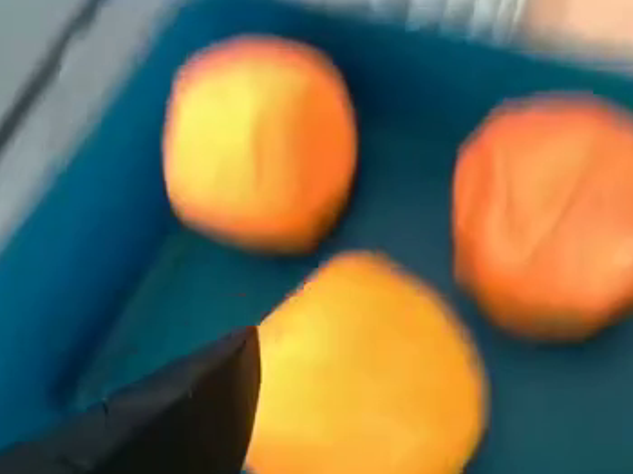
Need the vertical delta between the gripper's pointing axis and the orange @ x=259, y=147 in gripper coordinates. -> up 1.9 cm
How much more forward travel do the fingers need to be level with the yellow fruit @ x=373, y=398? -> 3.6 cm
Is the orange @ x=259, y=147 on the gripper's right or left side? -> left
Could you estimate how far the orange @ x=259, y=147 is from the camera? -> 20.5 cm
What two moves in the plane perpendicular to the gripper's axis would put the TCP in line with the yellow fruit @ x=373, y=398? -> left 1.6 cm, then down 3.5 cm
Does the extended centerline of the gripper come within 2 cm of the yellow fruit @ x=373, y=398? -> nope
